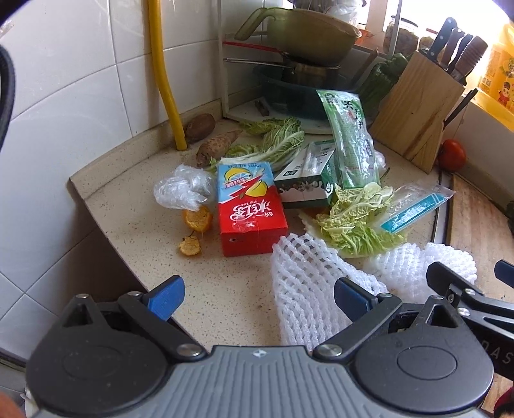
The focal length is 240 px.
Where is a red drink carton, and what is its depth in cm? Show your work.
Location: (247, 212)
Edge pixels: (218, 211), (282, 204)
Size in the image = sqrt((282 - 218)**2 + (211 - 204)**2) = 64 px
Physical size ~ 6.5 cm
Depth = focal length * physical size / size in the image = 240 * 6.5 / 64 = 24.4 cm
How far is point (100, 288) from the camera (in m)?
0.419
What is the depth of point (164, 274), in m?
0.230
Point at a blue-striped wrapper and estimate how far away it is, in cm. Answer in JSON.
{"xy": [414, 209], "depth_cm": 23.6}
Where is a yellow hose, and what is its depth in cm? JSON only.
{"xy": [164, 74], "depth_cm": 29.0}
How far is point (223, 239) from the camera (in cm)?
22.4
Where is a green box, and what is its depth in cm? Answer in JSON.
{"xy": [307, 180], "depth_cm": 23.2}
